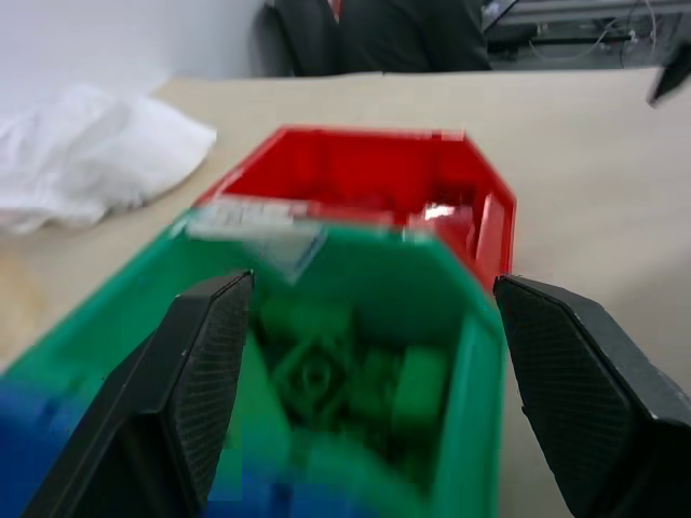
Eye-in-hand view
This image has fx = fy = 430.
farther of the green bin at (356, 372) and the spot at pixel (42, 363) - the green bin at (356, 372)
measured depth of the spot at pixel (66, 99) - 45.7 cm
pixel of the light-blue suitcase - not in frame
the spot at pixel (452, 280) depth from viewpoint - 19.4 cm
